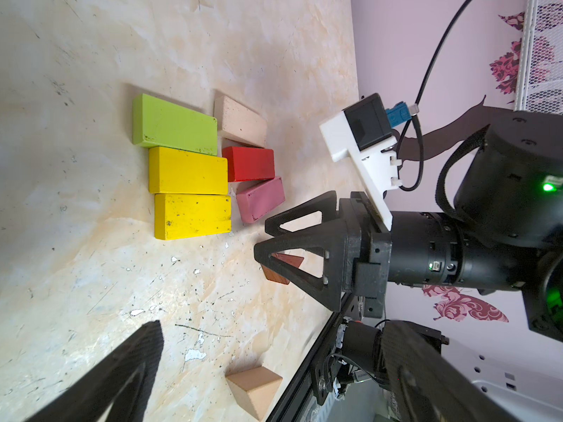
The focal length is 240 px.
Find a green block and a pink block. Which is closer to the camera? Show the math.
Green block: pixel (167, 125), depth ≈ 16.2 cm
Pink block: pixel (261, 198), depth ≈ 24.1 cm
Comparison: 16.2 < 24.1
Closer to the camera: green block
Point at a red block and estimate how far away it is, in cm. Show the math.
Position in the image: (250, 161)
Edge pixels: (247, 147), (249, 180)
Span in pixels = √((249 − 247)² + (180 − 147)²) = 33 px
Physical span ≈ 3.0 cm
Depth = focal length × physical span ÷ span in pixels = 240 × 3.0 ÷ 33 = 21.8 cm
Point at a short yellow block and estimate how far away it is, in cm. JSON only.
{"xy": [188, 216], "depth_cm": 17.4}
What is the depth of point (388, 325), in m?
0.092
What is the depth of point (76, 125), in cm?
13.3
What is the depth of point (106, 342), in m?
0.144
